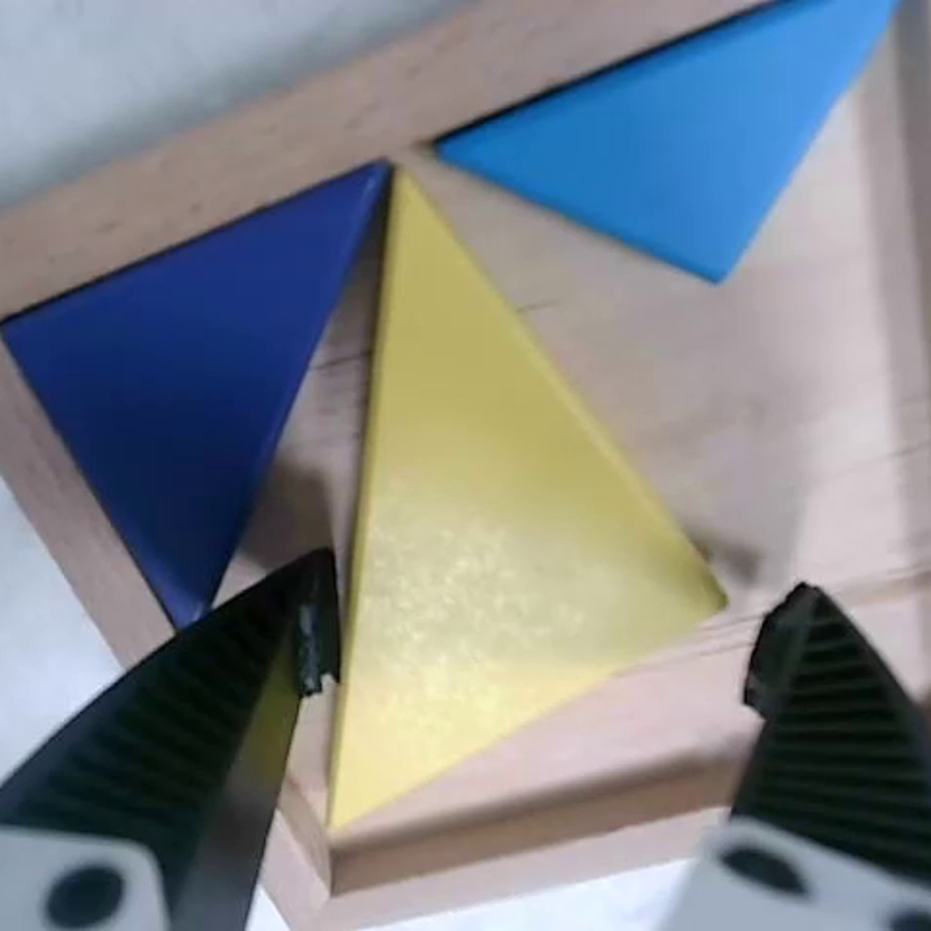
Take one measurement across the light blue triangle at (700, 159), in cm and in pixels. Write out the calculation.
Real size ~ 2.4 cm
Edges: (655, 50), (740, 256)
Size in pixels = sqrt((740 - 655)**2 + (256 - 50)**2) = 223 px
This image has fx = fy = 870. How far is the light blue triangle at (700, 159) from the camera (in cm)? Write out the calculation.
Depth = focal length * real size / size in pixels = 870 * 2.4 / 223 = 9.4 cm
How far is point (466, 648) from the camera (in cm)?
12.8
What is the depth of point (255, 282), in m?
0.106
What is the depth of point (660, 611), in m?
0.124
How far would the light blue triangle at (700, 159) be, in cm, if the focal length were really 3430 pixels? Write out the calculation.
Depth = focal length * real size / size in pixels = 3430 * 2.4 / 223 = 36.9 cm
